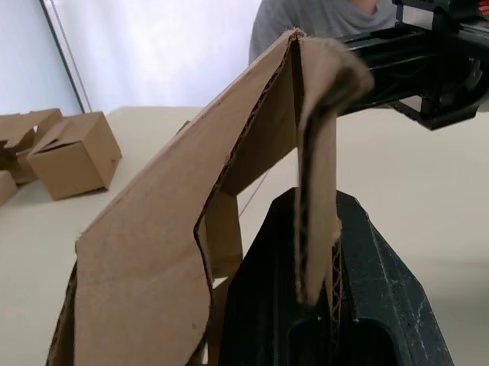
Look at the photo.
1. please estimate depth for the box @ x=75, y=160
20.1 inches
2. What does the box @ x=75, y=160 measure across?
4.8 inches
